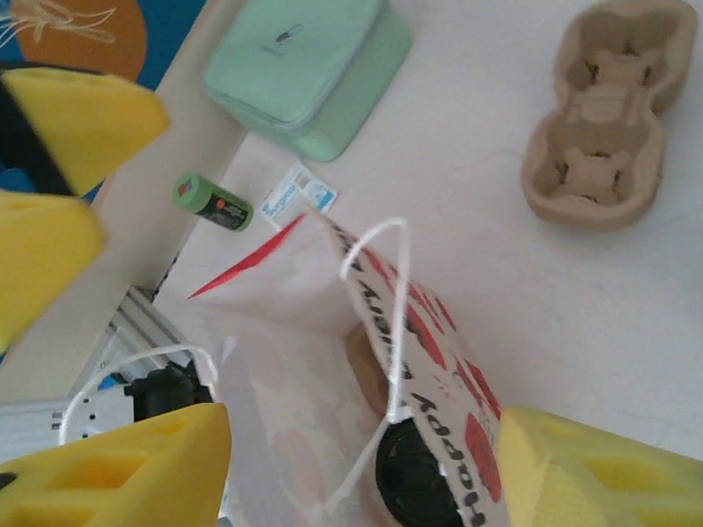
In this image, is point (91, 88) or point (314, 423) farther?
point (314, 423)

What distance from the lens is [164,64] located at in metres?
0.670

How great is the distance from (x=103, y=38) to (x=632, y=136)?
0.632 meters

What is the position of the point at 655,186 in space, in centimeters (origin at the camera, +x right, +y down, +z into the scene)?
(24.3, -6.1, 36.1)

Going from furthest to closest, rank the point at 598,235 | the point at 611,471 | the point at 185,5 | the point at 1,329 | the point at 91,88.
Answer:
the point at 185,5, the point at 598,235, the point at 91,88, the point at 1,329, the point at 611,471

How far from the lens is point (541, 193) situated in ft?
1.349

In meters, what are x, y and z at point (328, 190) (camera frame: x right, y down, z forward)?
(-0.030, -0.098, 0.620)

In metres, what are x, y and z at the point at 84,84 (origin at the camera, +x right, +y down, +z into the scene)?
(-0.112, -0.075, 0.193)

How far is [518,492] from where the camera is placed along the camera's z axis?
0.083m

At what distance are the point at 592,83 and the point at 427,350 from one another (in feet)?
1.113

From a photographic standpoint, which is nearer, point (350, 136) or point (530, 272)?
point (530, 272)

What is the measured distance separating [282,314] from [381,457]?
13.8cm

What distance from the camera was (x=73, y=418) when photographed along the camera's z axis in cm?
43.9

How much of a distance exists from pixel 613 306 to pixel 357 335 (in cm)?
24.9

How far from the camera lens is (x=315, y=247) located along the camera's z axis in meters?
0.330

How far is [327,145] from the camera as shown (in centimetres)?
60.7

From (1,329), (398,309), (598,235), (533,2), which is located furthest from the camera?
(533,2)

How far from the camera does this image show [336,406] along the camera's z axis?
415 millimetres

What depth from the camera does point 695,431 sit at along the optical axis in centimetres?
36.3

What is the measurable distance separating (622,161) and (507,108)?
0.158 meters

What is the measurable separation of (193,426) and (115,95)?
0.552 ft

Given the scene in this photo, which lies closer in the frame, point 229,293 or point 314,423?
point 229,293

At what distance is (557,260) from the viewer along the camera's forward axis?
0.453m
